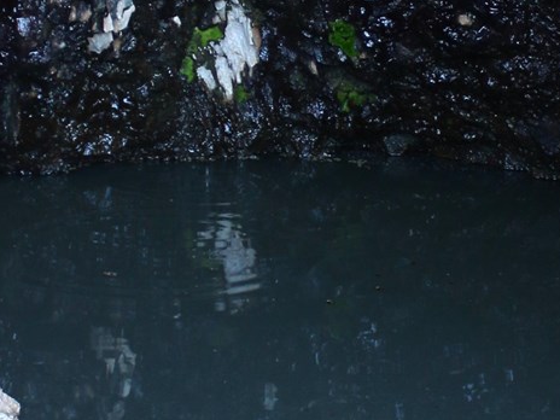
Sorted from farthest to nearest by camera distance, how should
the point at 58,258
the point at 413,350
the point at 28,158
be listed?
1. the point at 28,158
2. the point at 58,258
3. the point at 413,350

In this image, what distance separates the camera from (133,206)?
25.4ft

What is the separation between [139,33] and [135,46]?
0.30 feet

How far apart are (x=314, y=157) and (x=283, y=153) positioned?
0.71 ft

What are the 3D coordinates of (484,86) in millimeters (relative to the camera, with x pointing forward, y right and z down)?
(8064, 1292, -781)

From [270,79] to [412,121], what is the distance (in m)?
0.98

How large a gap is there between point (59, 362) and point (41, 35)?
2.65m

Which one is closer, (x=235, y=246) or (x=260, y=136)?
(x=235, y=246)

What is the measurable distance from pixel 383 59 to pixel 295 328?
105 inches

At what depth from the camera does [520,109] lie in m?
8.05

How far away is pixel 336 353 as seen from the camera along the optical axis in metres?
5.87

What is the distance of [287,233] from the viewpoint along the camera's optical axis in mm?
7244

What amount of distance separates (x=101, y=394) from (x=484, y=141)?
362cm

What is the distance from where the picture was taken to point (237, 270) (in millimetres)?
6773

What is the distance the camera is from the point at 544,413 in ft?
17.4

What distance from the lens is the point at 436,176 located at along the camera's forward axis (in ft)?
26.7

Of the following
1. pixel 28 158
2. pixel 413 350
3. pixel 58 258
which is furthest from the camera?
pixel 28 158

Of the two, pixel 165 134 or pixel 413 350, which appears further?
pixel 165 134

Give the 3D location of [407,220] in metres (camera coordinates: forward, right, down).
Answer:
(7.44, 0.74, 0.06)

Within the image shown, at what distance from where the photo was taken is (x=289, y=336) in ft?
19.8

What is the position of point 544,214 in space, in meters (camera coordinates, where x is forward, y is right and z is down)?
(7.50, 1.56, 0.02)

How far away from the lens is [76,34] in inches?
314

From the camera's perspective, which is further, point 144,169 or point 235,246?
point 144,169
